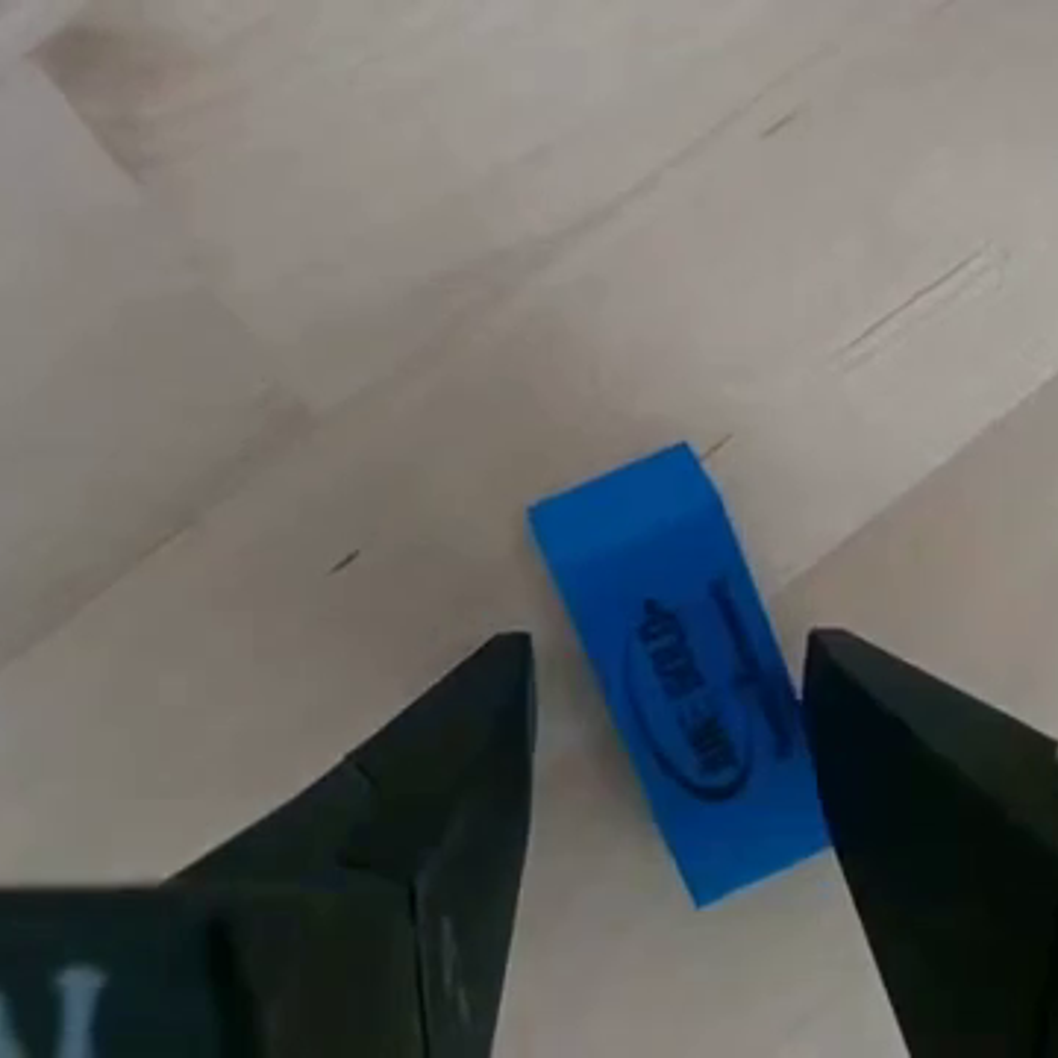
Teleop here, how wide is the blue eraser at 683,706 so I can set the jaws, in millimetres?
Approximately 19 mm
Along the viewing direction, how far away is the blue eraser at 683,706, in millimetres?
Approximately 104 mm
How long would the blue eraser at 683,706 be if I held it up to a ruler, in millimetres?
Approximately 50 mm
